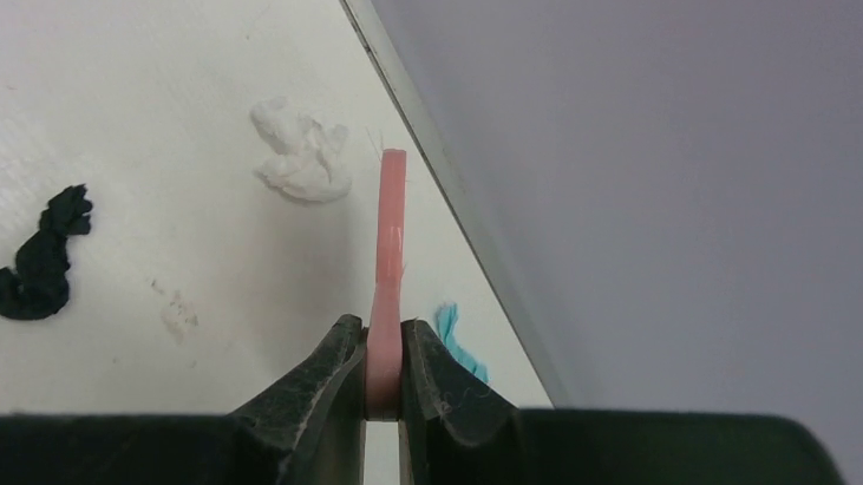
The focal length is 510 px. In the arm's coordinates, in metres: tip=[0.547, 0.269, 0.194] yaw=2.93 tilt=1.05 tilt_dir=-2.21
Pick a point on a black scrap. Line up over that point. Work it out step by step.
Black scrap: pixel (40, 270)
Where the gripper would land: (203, 305)
Gap right in the picture ≈ -0.079 m
Gap up in the picture ≈ 0.019 m
Picture right, in the arm's axes = (cos(yaw), sin(yaw)) = (cos(2.93), sin(2.93)) = (-0.978, 0.210)
Picture up, in the arm's axes = (-sin(yaw), cos(yaw)) = (-0.210, -0.978)
Move = gap right × picture right + gap up × picture up = -0.079 × (-0.978, 0.210) + 0.019 × (-0.210, -0.978) = (0.073, -0.035) m
Goal = tip + move = (0.547, 0.269) + (0.073, -0.035) = (0.620, 0.234) m
Length of the move = √(0.073² + (-0.035)²) = 0.081 m
Lined up to begin with (within 0.02 m)? 0.081 ≥ 0.02, so no
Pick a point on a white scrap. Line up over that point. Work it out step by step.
White scrap: pixel (300, 158)
Where the gripper would land: (203, 305)
Gap right in the picture ≈ 0.057 m
Gap up in the picture ≈ 0.091 m
Picture right, in the arm's axes = (cos(yaw), sin(yaw)) = (cos(2.93), sin(2.93)) = (-0.978, 0.210)
Picture up, in the arm's axes = (-sin(yaw), cos(yaw)) = (-0.210, -0.978)
Move = gap right × picture right + gap up × picture up = 0.057 × (-0.978, 0.210) + 0.091 × (-0.210, -0.978) = (-0.075, -0.077) m
Goal = tip + move = (0.547, 0.269) + (-0.075, -0.077) = (0.472, 0.192) m
Length of the move = √((-0.075)² + (-0.077)²) = 0.107 m
Lined up to begin with (within 0.02 m)? 0.107 ≥ 0.02, so no
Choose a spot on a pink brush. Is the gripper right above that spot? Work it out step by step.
Pink brush: pixel (391, 242)
Where the gripper would land: (203, 305)
Gap right in the picture ≈ 0.023 m
Gap up in the picture ≈ 0.027 m
Picture right, in the arm's axes = (cos(yaw), sin(yaw)) = (cos(2.93), sin(2.93)) = (-0.978, 0.210)
Picture up, in the arm's axes = (-sin(yaw), cos(yaw)) = (-0.210, -0.978)
Move = gap right × picture right + gap up × picture up = 0.023 × (-0.978, 0.210) + 0.027 × (-0.210, -0.978) = (-0.028, -0.022) m
Goal = tip + move = (0.547, 0.269) + (-0.028, -0.022) = (0.519, 0.247) m
Length of the move = √((-0.028)² + (-0.022)²) = 0.036 m
Lined up (within 0.02 m)? 0.036 ≥ 0.02, so no
